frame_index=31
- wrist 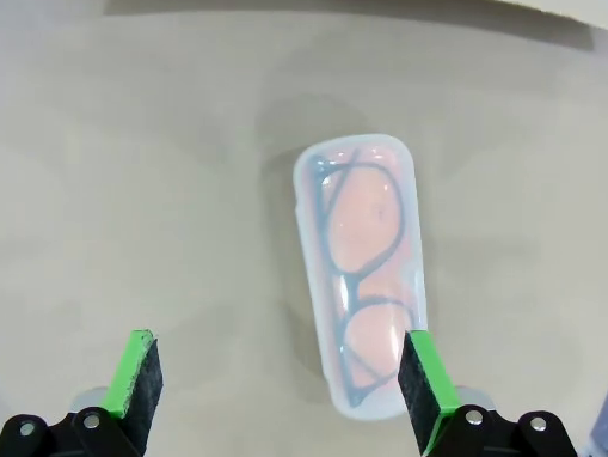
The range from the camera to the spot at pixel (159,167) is 224 millimeters.
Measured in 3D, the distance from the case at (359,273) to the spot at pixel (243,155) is 93 millimeters.
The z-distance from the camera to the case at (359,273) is 247 millimeters.
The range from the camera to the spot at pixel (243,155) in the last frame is 227 millimeters.
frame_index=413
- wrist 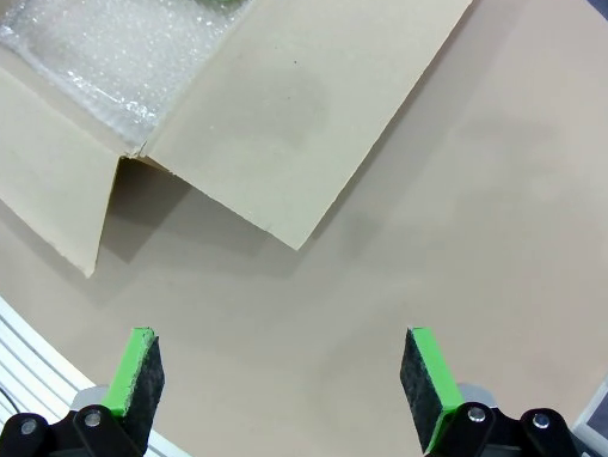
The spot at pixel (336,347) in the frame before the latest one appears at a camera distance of 258 millimeters.
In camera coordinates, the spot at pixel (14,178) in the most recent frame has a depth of 285 millimeters.
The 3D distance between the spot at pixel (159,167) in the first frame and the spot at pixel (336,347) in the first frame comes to 149 millimeters.
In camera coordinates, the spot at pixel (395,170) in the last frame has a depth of 347 millimeters.
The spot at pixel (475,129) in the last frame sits 348 millimeters from the camera.
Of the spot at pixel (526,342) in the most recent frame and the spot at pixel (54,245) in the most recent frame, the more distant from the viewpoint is the spot at pixel (526,342) in the most recent frame.
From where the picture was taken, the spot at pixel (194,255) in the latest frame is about 346 millimeters away.
